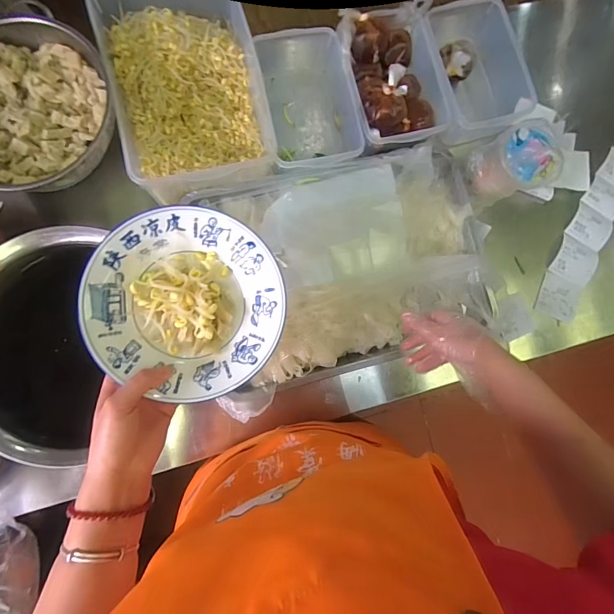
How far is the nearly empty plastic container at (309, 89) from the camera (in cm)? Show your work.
Edge pixels: (296, 28), (324, 166)
Real size ≈ 24.7 cm
Size in the image = √((324 − 296)² + (166 − 28)²) = 141 px
Focal length ≈ 370 px
Depth = focal length × real size / size in the image = 370 × 24.7 / 141 = 64.8 cm
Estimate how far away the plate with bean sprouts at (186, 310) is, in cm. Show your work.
Edge pixels: (77, 306), (287, 308)
Real size ≈ 22.3 cm
Size in the image = √((287 − 77)² + (308 − 306)²) = 210 px
Depth = focal length × real size / size in the image = 370 × 22.3 / 210 = 39.3 cm
